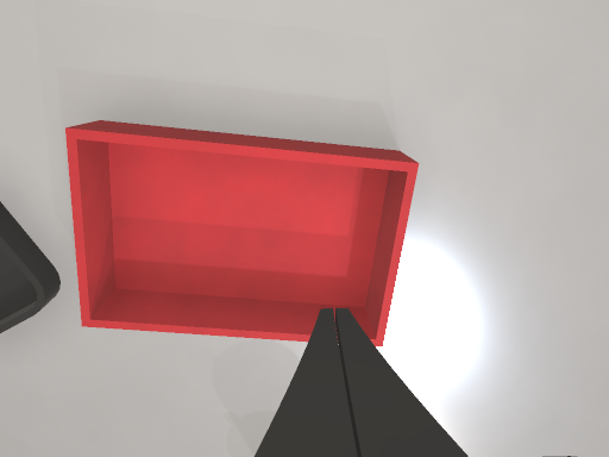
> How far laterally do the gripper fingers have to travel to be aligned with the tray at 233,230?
left: 6.4 centimetres
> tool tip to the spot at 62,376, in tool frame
left: 22.3 centimetres, down: 16.7 centimetres and forward: 17.6 centimetres
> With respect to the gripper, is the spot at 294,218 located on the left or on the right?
left
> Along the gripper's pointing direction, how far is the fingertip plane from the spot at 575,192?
roughly 18.7 centimetres
